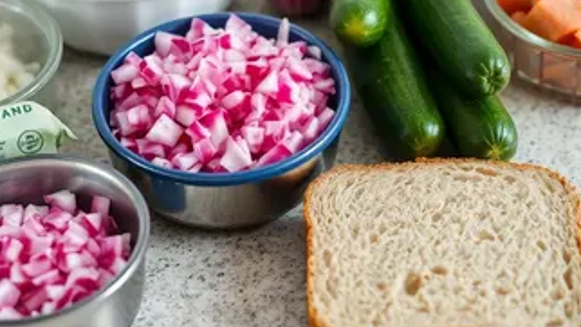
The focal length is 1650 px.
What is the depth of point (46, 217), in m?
0.710
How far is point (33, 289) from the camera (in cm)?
68.0
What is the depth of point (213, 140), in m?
0.730
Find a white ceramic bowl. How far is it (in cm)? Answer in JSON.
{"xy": [134, 4], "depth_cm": 81.3}
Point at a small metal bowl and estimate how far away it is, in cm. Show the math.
Location: (231, 186)
Opposite edges: (109, 150), (336, 147)
Span in the image = √((336 − 109)² + (150 − 147)²) = 227 px
Actual span ≈ 10.1 cm
Distance from the camera = focal length × actual span ÷ span in the image = 1650 × 10.1 ÷ 227 = 73.4 cm
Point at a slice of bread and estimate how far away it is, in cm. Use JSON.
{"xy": [451, 264], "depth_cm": 70.5}
